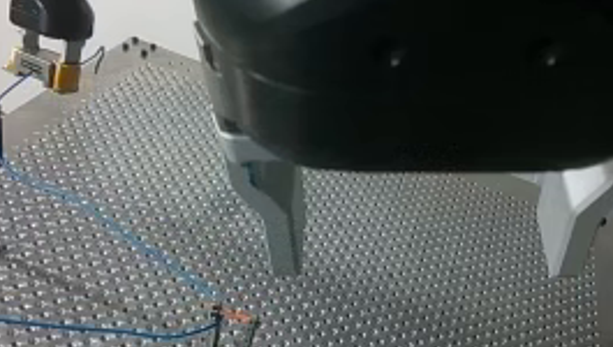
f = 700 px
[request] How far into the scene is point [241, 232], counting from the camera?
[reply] About 82.1 centimetres
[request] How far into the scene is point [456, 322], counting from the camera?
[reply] About 77.2 centimetres
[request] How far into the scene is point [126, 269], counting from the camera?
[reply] About 73.3 centimetres
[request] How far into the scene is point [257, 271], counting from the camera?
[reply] About 77.3 centimetres
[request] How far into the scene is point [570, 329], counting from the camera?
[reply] About 80.3 centimetres
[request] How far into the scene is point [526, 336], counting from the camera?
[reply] About 77.7 centimetres
